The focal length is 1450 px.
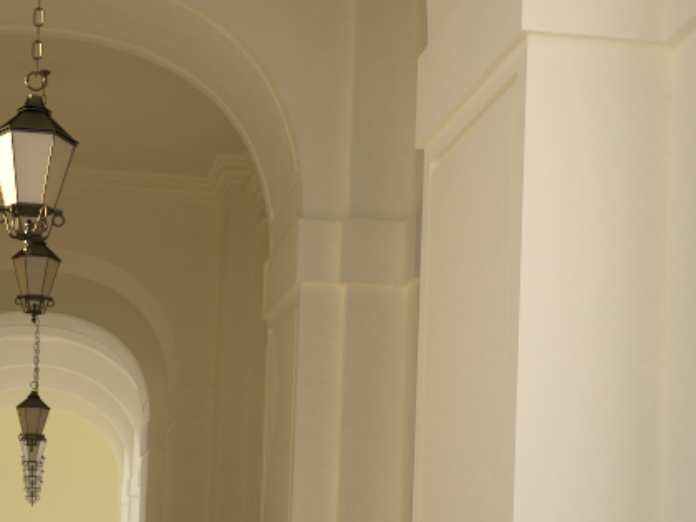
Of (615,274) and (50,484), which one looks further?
(50,484)

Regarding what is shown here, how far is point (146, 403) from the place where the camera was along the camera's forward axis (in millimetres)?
23184

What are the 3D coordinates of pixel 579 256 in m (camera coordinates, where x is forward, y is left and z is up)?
(5.45, -0.83, 0.00)

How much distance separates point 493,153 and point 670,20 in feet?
2.55

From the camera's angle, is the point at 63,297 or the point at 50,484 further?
the point at 50,484

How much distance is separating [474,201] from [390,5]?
4.51m

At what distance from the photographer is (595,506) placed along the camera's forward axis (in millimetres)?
5267

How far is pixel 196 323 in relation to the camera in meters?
18.3

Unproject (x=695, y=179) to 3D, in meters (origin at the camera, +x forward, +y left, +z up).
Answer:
(5.37, -1.21, 0.26)

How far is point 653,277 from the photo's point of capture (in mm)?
5492

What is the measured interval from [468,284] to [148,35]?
18.4 ft

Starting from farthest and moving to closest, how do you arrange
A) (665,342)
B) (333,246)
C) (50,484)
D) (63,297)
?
(50,484), (63,297), (333,246), (665,342)

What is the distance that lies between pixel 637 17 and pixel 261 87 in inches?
200

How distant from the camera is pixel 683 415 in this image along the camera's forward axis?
523cm

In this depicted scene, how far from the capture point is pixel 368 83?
33.3 feet

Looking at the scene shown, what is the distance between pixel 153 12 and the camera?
1057 centimetres

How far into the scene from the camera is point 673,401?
5325 millimetres

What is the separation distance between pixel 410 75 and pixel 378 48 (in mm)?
276

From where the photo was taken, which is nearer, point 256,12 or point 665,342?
point 665,342

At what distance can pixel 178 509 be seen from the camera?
58.2 feet

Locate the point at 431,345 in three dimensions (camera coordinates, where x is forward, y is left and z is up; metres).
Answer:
(6.48, -0.37, -0.38)

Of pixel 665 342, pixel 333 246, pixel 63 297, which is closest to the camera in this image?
pixel 665 342

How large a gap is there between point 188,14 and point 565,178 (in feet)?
17.7
